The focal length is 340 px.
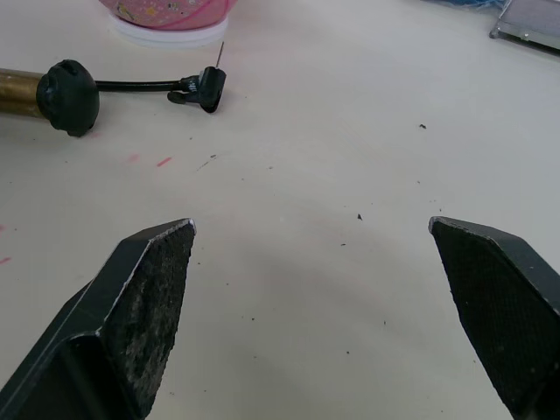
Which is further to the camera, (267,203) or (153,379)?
(267,203)

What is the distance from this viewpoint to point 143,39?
12.49 inches

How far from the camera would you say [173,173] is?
204 millimetres

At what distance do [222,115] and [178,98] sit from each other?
3.5 centimetres

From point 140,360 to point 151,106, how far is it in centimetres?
21.7

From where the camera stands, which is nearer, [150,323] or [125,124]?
[150,323]

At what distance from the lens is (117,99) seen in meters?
0.247

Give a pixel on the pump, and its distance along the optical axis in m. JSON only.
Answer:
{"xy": [52, 91], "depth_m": 0.196}

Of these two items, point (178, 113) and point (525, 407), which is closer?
point (525, 407)

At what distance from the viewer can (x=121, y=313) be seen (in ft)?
0.197

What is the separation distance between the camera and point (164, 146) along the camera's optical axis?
0.219m

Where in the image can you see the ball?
[171,11]

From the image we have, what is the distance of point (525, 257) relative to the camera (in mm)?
69

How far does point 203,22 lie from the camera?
30.9cm

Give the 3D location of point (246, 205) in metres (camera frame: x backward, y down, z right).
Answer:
(-0.191, 0.000, -0.020)

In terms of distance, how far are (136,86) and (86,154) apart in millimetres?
75

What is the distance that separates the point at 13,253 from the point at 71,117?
9.0 centimetres

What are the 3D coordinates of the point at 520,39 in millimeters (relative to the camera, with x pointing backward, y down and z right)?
(-431, -211, 304)

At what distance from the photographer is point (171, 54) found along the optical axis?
0.304 m
